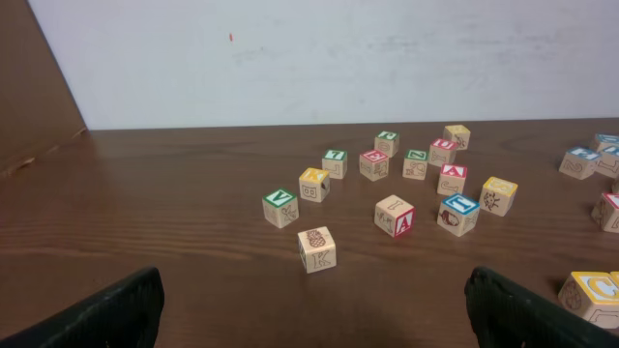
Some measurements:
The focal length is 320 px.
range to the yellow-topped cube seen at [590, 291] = 9.4 in
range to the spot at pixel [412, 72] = 22.1 in
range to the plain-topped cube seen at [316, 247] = 11.6 in
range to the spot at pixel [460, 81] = 22.1 in
